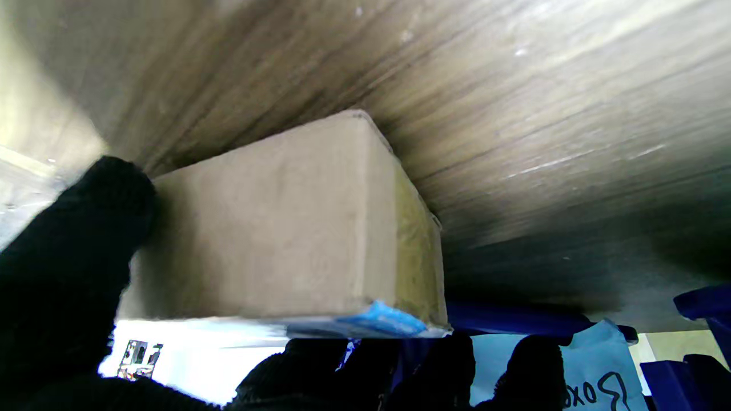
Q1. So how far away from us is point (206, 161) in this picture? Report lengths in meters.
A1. 0.088 m

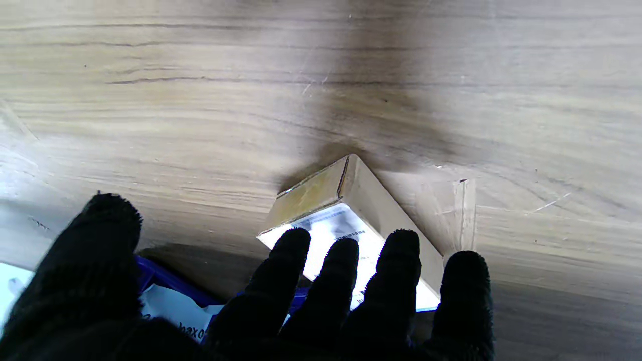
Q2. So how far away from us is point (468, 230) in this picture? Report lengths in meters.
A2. 0.198 m

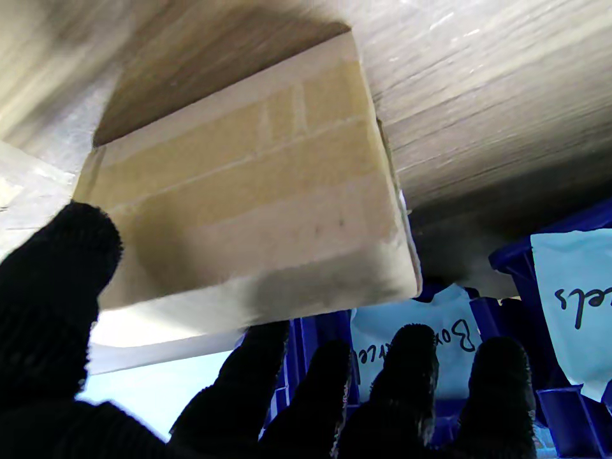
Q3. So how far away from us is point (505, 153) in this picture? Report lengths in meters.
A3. 0.177 m

